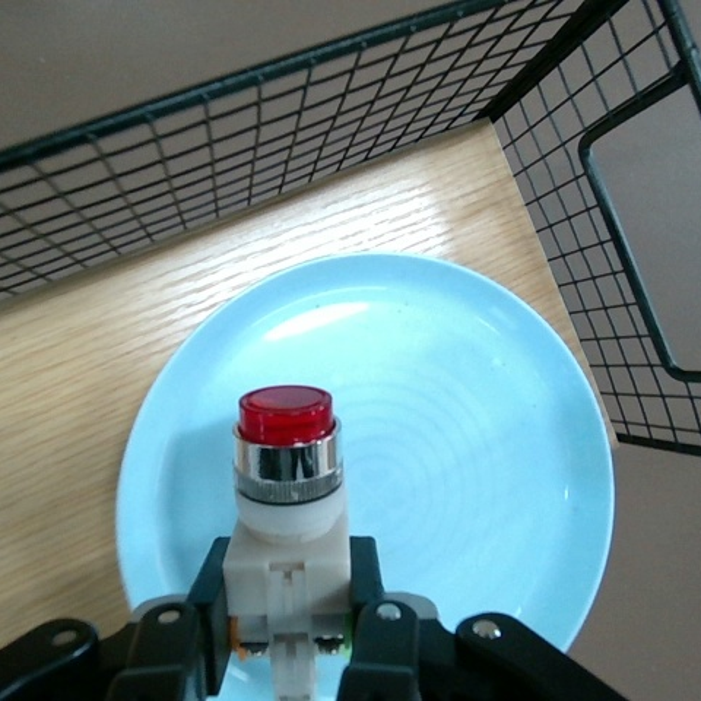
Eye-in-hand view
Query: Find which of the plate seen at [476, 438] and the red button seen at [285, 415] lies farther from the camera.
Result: The plate
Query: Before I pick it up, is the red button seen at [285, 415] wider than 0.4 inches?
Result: Yes
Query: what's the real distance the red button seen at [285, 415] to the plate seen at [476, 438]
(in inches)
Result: 5.5 inches
